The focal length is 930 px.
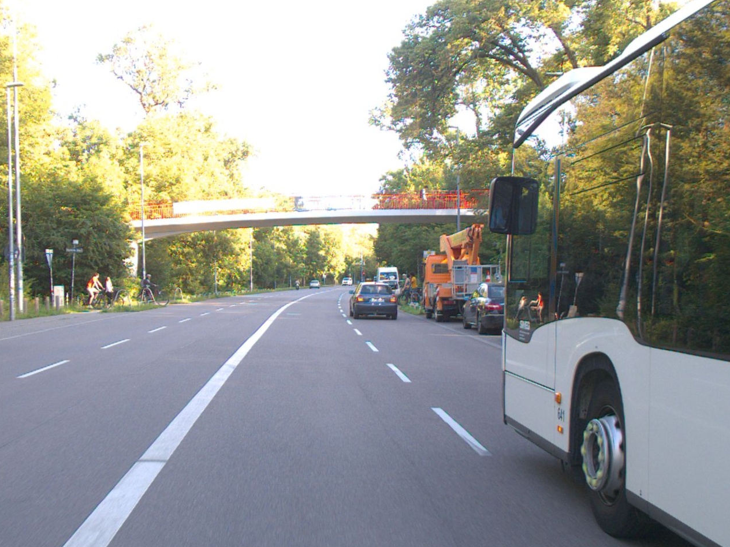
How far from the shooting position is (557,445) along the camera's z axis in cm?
695

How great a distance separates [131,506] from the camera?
6.17 metres

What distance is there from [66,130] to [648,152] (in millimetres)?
74064

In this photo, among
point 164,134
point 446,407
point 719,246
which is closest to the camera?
point 719,246

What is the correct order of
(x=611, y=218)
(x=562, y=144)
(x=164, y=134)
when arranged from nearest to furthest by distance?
(x=611, y=218)
(x=562, y=144)
(x=164, y=134)

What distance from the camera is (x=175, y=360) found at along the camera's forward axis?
1678 cm

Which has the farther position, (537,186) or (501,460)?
(501,460)

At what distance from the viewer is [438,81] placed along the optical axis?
4469cm

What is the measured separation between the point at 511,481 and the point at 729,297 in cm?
289

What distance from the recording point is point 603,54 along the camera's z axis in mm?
6411

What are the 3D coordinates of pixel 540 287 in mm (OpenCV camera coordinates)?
(1353, 103, 7334)

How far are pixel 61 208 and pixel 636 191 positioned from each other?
182ft

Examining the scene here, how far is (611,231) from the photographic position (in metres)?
6.07

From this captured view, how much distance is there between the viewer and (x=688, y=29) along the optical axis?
16.0ft

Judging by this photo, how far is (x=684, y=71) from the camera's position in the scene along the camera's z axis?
4.96 m

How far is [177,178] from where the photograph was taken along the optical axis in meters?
73.2

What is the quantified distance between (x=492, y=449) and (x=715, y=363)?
4397 mm

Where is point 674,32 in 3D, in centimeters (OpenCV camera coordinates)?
(163, -122, 504)

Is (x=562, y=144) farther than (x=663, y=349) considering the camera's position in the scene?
Yes

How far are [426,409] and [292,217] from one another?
53882 millimetres

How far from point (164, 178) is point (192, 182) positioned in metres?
3.63

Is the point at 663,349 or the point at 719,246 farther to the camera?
the point at 719,246

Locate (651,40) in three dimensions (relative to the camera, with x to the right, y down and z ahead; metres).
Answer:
(1.62, -1.26, 5.41)
